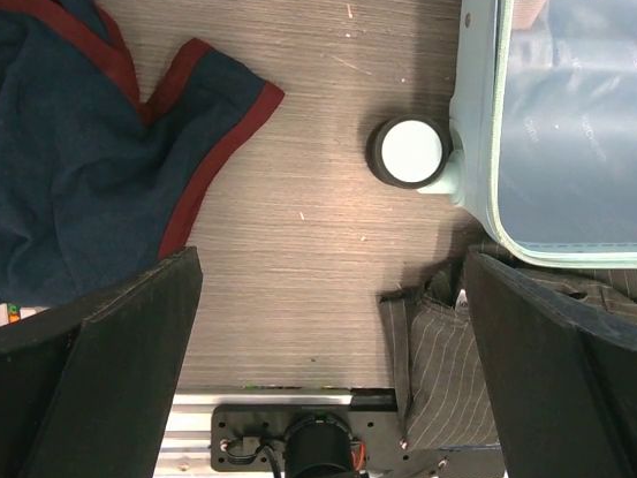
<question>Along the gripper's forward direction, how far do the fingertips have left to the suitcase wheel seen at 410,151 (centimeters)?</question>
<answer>15.7</answer>
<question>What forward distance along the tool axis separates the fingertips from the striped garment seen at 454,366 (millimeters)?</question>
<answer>56</answer>
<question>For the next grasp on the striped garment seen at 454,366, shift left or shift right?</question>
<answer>right</answer>
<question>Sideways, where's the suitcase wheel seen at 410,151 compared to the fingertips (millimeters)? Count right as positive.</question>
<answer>53</answer>
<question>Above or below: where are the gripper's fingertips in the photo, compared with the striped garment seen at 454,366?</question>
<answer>above</answer>
